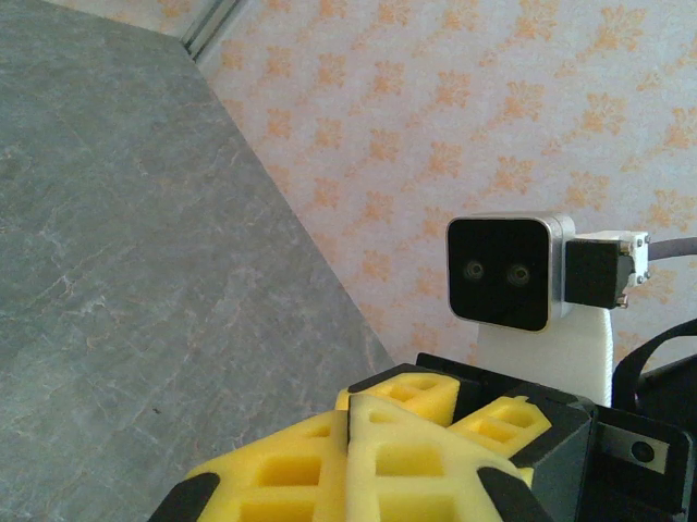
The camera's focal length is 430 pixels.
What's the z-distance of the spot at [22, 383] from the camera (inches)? Depth: 11.5 in.
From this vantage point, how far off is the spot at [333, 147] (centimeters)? Estimated at 67.7 cm.
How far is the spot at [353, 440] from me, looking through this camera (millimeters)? Maybe 72 mm.
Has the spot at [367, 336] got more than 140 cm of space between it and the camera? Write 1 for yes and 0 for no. 0
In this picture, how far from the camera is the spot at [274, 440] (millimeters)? Depth: 73 mm.
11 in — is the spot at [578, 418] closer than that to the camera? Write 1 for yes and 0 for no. 1
